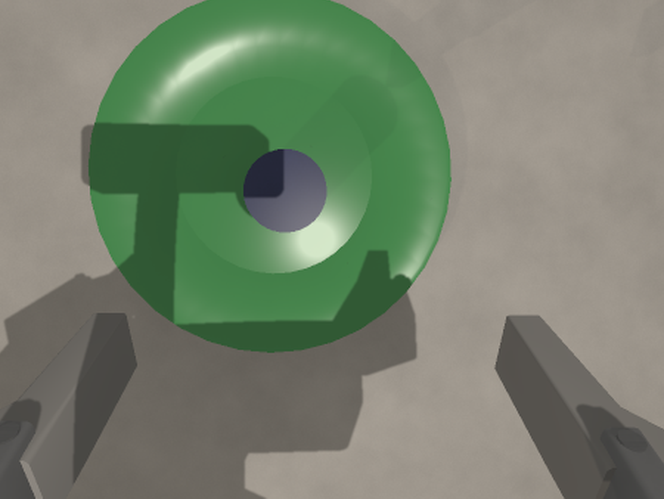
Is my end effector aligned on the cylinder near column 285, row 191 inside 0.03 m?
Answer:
yep
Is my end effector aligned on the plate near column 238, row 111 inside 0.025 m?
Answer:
nope
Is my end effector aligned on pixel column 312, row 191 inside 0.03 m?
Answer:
yep
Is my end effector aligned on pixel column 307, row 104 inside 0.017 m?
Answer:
nope
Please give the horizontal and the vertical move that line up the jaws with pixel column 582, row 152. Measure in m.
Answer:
0.165 to the right / 0.011 up
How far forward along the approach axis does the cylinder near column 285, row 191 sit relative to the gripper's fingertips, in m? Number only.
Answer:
0.088
